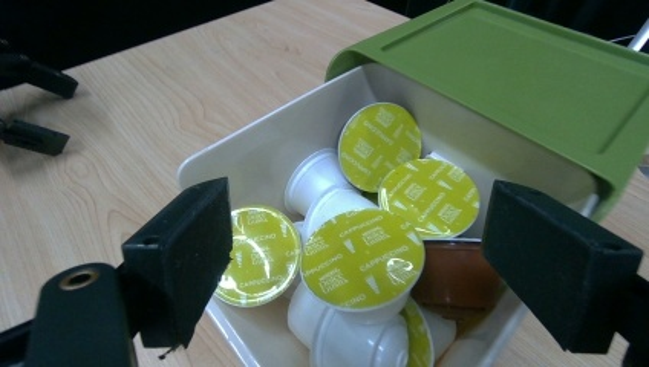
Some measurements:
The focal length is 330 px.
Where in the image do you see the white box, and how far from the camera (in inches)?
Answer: 253,149, 6.8 inches
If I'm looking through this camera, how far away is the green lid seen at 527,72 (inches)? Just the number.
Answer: 7.0
